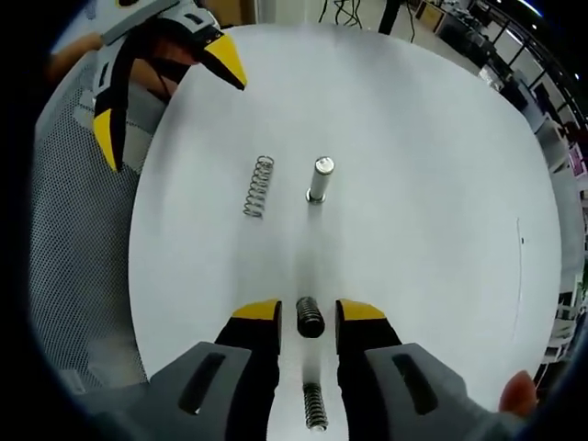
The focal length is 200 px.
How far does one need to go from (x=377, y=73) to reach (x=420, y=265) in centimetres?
27.3

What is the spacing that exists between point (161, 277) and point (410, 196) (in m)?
0.26

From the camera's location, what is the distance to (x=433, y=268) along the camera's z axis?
156 mm

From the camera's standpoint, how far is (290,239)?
0.517 ft

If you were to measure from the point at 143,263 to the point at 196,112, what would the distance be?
7.20 inches

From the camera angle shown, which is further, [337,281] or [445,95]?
[445,95]

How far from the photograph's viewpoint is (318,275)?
15.1cm

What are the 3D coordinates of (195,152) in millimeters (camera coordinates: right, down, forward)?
(-111, -68, 174)

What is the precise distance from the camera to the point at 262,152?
176 millimetres

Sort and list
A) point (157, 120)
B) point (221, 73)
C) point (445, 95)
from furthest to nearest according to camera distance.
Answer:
point (445, 95), point (157, 120), point (221, 73)

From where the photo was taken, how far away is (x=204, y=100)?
0.635ft

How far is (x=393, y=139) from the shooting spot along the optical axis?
0.19 meters

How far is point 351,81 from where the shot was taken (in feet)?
0.69

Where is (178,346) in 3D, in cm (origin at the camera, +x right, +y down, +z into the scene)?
(-11.8, 12.3, 12.7)

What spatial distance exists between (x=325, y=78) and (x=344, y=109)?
2.53 inches

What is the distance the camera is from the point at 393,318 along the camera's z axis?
0.14 meters

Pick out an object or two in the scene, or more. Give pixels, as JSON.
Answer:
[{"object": "sprung pin", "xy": [310, 316]}]

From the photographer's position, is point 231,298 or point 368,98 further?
point 368,98
